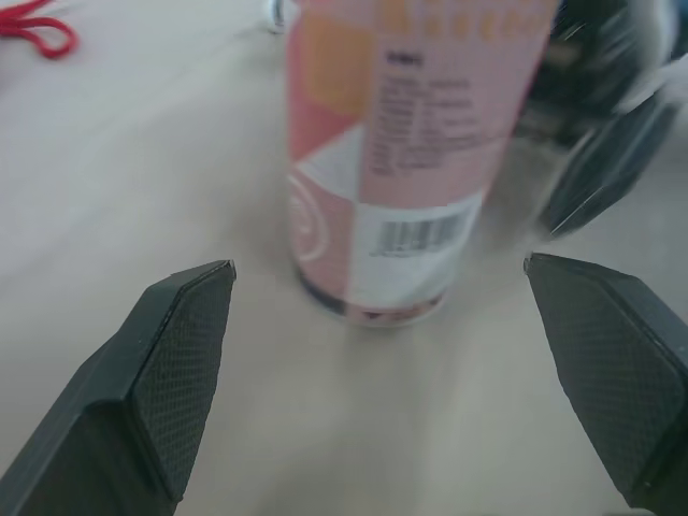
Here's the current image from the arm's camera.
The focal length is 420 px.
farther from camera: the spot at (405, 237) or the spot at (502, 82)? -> The spot at (405, 237).
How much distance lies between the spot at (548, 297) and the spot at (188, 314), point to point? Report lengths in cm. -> 7.6 centimeters.
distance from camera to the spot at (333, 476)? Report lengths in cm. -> 12.1 centimeters.
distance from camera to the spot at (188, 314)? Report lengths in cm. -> 7.4 centimeters.
